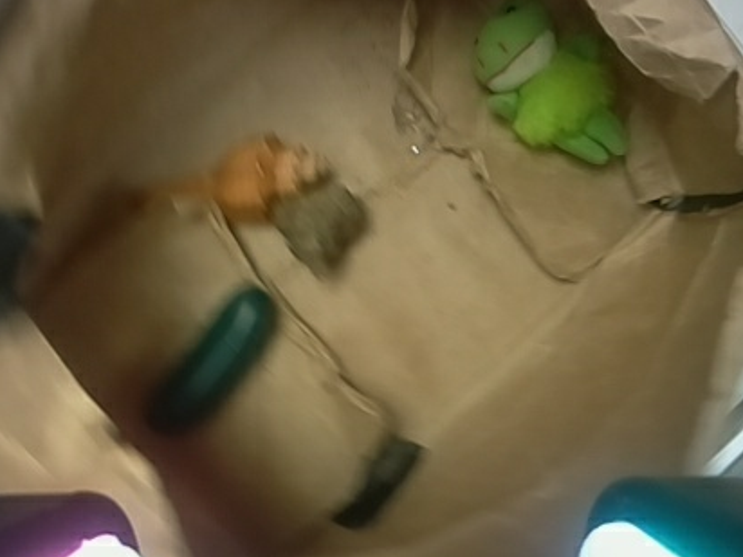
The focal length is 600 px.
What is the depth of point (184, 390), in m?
0.24
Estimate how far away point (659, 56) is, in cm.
16.6
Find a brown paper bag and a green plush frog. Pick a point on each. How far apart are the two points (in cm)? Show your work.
Brown paper bag: pixel (538, 314), depth ≈ 26.6 cm
Green plush frog: pixel (549, 89), depth ≈ 23.5 cm
Gap in the image plane ≈ 9.0 cm
Depth gap = 26.6 - 23.5 = 3.1 cm
Distance = sqrt(gap in the image plane^2 + depth gap^2) = sqrt(9.0^2 + 3.1^2) = 9.5 cm
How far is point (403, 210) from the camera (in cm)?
26.5
